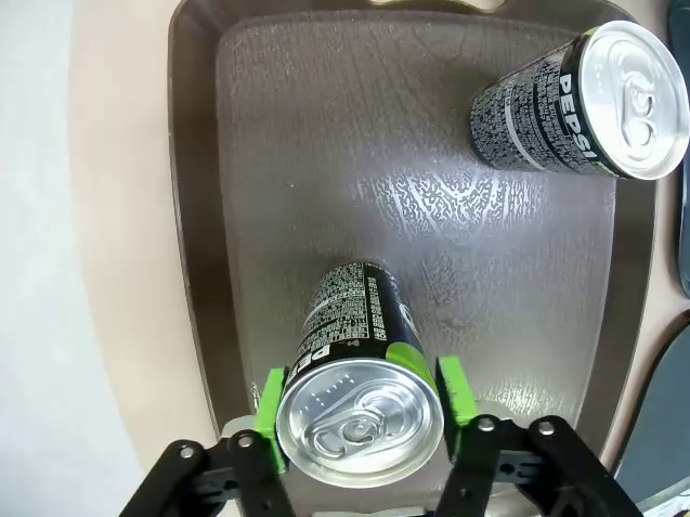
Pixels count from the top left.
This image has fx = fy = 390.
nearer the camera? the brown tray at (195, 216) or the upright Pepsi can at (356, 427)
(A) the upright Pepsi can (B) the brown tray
A
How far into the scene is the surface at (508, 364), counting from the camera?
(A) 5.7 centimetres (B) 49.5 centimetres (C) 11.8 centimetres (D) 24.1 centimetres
D
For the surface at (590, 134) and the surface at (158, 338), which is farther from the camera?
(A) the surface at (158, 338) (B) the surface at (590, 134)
A
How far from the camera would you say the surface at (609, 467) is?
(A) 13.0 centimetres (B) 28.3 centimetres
B
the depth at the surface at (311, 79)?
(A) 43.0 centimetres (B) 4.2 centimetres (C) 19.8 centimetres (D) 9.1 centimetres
C
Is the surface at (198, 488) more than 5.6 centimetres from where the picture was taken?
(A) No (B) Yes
B
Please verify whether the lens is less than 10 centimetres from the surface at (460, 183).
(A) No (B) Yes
A
